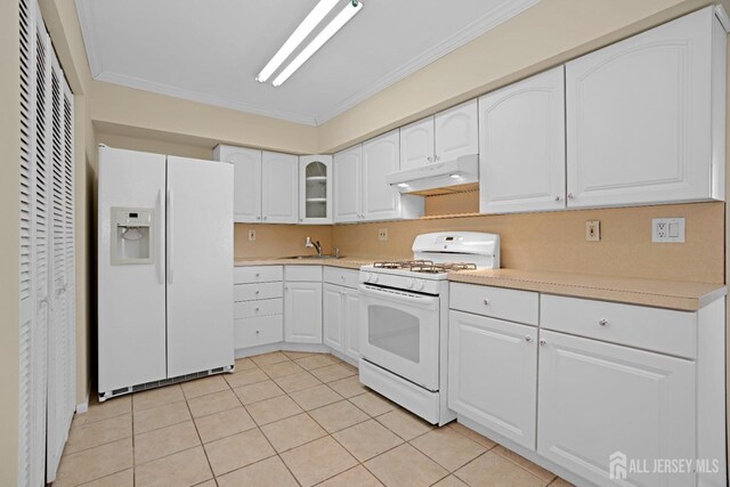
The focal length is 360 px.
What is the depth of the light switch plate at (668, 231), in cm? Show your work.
Endpoints: (651, 230), (685, 230)
Real size ≈ 17.1 cm
Size in the image = 685 − 651 = 34 px
Depth = focal length × real size / size in the image = 360 × 17.1 / 34 = 181.1 cm
